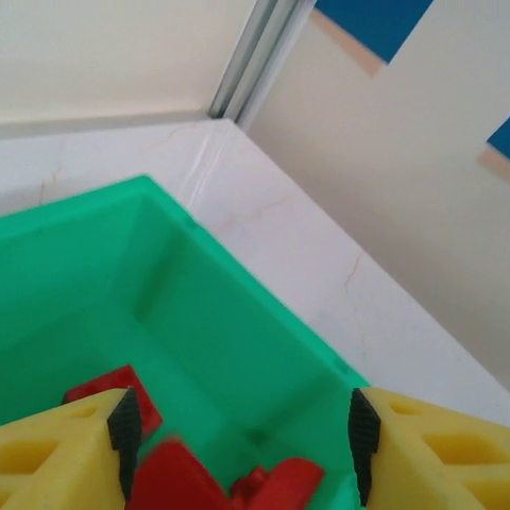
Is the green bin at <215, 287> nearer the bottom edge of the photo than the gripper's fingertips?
no
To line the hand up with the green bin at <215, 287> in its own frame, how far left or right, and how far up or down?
12 mm to the left and 23 mm down
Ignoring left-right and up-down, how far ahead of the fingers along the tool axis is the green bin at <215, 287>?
about 94 mm
